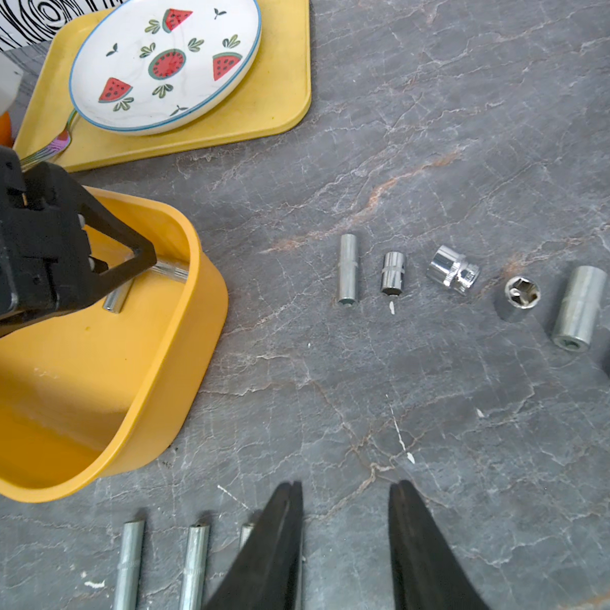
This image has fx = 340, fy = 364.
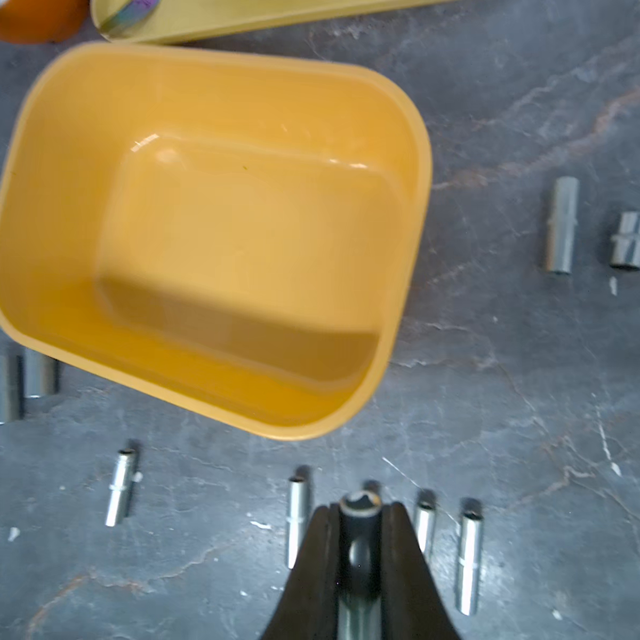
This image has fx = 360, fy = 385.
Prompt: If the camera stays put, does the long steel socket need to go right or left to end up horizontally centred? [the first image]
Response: left

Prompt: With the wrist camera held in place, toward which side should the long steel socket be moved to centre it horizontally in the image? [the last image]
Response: right

